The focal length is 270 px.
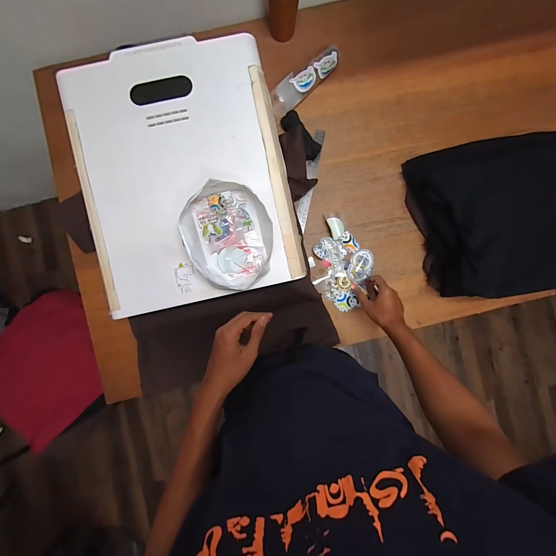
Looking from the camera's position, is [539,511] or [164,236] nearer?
[539,511]

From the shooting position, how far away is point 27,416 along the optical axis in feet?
2.759

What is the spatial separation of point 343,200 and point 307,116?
0.237 m

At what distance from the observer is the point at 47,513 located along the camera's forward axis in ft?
4.811

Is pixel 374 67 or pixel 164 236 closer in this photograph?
pixel 164 236

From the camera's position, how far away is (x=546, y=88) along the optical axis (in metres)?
0.701

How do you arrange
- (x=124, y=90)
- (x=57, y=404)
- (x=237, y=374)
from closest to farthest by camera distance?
1. (x=237, y=374)
2. (x=124, y=90)
3. (x=57, y=404)

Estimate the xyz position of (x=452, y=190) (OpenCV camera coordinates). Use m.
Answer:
(0.382, -0.191, 0.574)

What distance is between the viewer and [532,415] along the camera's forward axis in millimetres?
1479

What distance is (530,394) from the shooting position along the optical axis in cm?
149.0

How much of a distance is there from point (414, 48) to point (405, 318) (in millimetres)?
712

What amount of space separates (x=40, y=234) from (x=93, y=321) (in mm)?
1216

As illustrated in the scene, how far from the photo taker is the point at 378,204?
0.697m

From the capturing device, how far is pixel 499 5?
666 mm

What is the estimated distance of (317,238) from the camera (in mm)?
703

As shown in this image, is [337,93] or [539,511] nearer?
[539,511]

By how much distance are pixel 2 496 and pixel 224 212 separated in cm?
194.2

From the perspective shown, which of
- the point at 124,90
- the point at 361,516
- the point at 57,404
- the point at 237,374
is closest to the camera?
the point at 361,516

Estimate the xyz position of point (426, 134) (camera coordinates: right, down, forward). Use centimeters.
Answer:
(39.2, -37.9, 69.2)

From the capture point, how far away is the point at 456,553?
0.173m

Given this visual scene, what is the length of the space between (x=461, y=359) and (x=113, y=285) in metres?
1.712

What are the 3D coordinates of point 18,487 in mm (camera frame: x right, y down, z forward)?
(-1328, 1069, 1375)

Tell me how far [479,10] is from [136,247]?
101.7 centimetres
